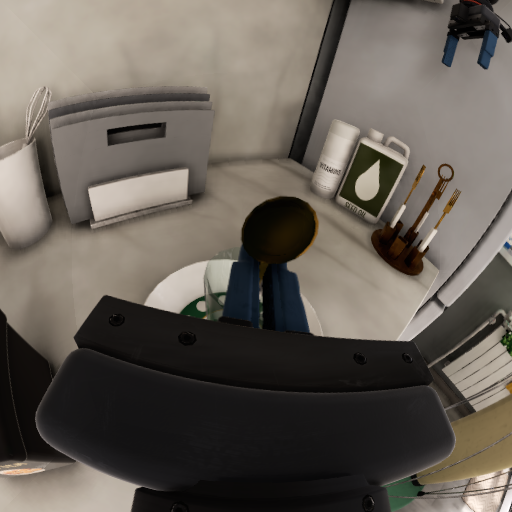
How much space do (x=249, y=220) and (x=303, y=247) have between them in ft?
0.096

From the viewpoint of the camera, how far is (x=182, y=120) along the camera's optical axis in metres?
0.328

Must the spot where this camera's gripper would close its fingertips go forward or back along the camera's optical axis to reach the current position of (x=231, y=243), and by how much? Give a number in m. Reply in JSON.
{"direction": "forward", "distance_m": 0.225}

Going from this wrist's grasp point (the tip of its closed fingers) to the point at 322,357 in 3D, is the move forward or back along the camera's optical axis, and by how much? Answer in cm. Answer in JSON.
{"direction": "back", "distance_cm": 9.3}

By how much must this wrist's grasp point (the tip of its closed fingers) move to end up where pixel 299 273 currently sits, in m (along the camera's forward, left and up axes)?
(0.207, -0.064, -0.027)

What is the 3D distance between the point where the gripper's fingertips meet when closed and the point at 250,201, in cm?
35.5

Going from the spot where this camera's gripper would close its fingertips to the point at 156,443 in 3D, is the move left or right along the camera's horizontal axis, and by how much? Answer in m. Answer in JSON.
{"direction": "left", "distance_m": 0.022}

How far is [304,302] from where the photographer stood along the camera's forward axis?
10.89 inches

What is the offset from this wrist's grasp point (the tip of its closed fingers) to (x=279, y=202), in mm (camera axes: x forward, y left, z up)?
(-66, -6, 20)

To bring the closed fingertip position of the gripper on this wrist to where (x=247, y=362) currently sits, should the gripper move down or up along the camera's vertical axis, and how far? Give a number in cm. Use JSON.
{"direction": "down", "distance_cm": 2.7}

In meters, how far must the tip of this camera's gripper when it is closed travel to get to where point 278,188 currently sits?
0.447

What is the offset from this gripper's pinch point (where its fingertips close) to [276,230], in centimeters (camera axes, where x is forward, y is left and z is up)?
(-4.7, -0.6, 1.2)

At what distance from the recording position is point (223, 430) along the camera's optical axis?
0.037m

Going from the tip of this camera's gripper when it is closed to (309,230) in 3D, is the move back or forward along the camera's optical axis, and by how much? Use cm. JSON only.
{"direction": "back", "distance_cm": 5.5}

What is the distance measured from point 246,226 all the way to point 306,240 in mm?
28

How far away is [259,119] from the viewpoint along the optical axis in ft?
1.937

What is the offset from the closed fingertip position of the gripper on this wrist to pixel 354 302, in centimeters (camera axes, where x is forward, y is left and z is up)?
(18.5, -15.0, -7.2)

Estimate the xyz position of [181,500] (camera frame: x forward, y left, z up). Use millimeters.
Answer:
(22, 12, -40)

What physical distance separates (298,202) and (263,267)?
0.056 meters

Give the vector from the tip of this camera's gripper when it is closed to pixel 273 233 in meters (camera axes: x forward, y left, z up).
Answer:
(-0.045, -0.005, 0.010)
